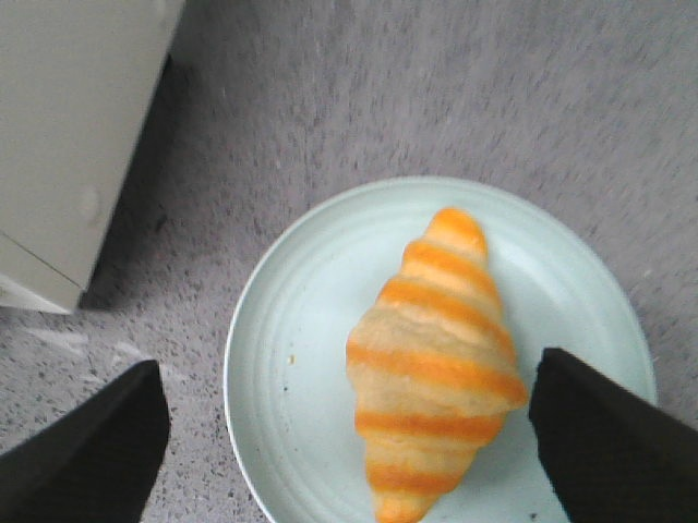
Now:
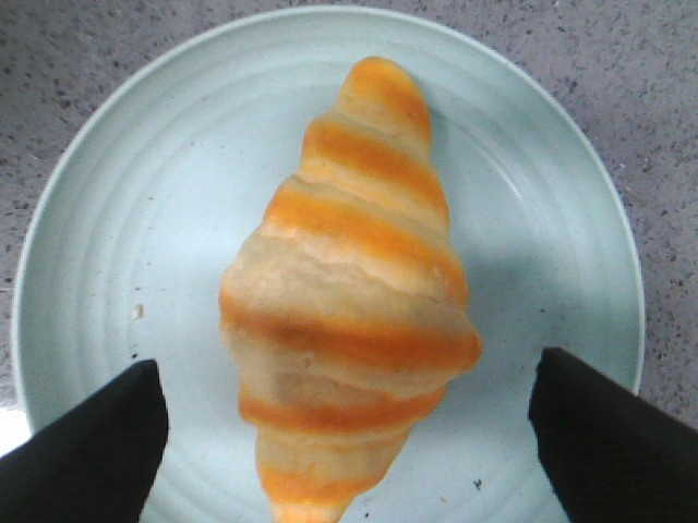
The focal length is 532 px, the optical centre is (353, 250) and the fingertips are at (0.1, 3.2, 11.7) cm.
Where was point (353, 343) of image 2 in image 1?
[434, 369]
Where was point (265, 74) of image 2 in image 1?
[380, 217]
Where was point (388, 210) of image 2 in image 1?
[458, 293]
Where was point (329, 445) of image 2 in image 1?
[418, 445]
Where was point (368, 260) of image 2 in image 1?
[444, 321]
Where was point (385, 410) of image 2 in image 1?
[457, 423]
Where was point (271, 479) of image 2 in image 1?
[375, 473]
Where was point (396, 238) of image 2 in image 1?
[463, 308]
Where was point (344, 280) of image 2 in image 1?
[429, 332]
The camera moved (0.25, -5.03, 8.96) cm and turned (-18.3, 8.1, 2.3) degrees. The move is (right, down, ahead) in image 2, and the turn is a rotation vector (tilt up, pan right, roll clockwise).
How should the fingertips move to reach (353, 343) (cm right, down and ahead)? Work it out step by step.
Match in image 1: (434, 369)
Lens distortion: small
Without the rotation = (434, 369) rotated by (18.3, -8.1, -2.3) degrees = (358, 195)
Parallax in y = 195 - 343 = -148 px
Pixels from centre = 195 - 250 = -55 px
Depth = (focal length * move down - pixels from centre * move ahead) / parallax = (532 * (-5.03) - (-55) * 8.96) / (-148) = (-2675.96 - (-492.8)) / (-148) = -2183.16 / (-148) = 14.8 cm
Right of the camera = (x - centre x) * depth / focal length = (353 - 353) * 14.8 / 532 = 0.0 cm
Down from the camera = (y - centre y) * depth / focal length = (343 - 250) * 14.8 / 532 = 2.6 cm
From the fingertips = (right, down, depth) - fingertips = (0.0, 2.6, 14.8) - (0.1, 3.2, 11.7) = (-0.1, -0.6, 3.1) cm
Is that point where the fingertips would close? no
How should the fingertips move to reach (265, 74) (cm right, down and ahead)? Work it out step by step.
Match in image 1: (380, 217)
Lens distortion: small
Without the rotation = (380, 217) rotated by (18.3, -8.1, -2.3) degrees = (298, 36)
Parallax in y = 36 - 74 = -38 px
Pixels from centre = 36 - 250 = -214 px
Depth = (focal length * move down - pixels from centre * move ahead) / parallax = (532 * (-5.03) - (-214) * 8.96) / (-38) = (-2675.96 - (-1917.44)) / (-38) = -758.52 / (-38) = 20.0 cm
Right of the camera = (x - centre x) * depth / focal length = (265 - 353) * 20.0 / 532 = -3.3 cm
Down from the camera = (y - centre y) * depth / focal length = (74 - 250) * 20.0 / 532 = -6.6 cm
From the fingertips = (right, down, depth) - fingertips = (-3.3, -6.6, 20.0) - (0.1, 3.2, 11.7) = (-3.4, -9.8, 8.3) cm
Is that point where the fingertips would close? no
